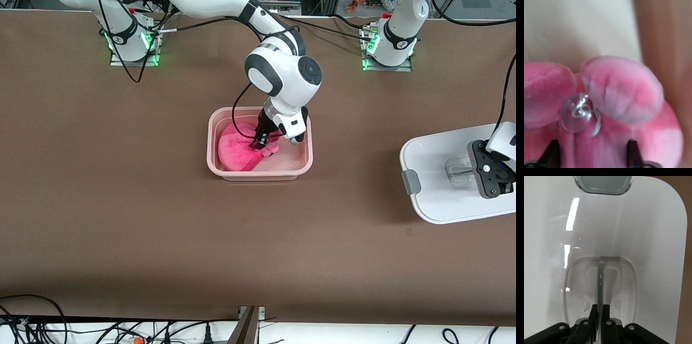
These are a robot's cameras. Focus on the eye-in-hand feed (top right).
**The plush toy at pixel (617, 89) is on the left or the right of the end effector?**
right

